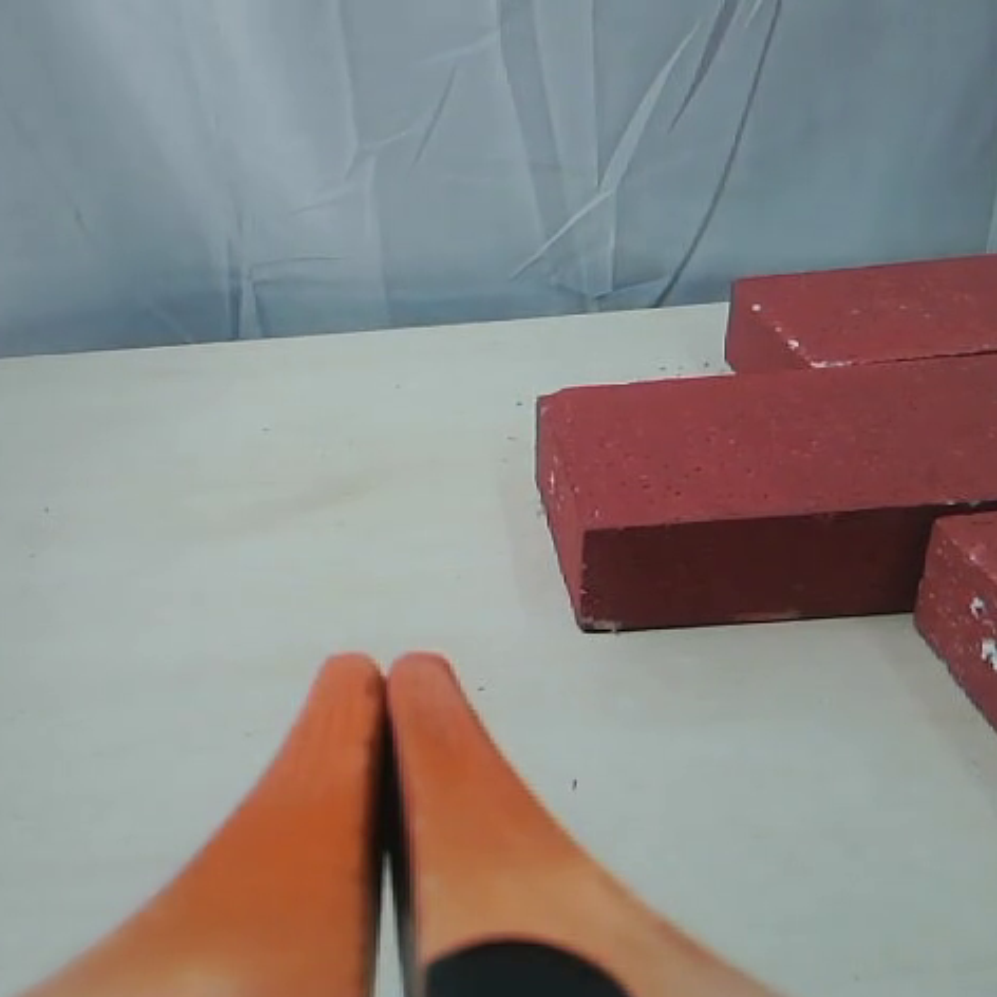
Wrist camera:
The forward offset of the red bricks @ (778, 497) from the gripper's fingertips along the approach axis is twenty-seven centimetres.
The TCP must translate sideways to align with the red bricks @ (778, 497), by fifteen centimetres to the right.
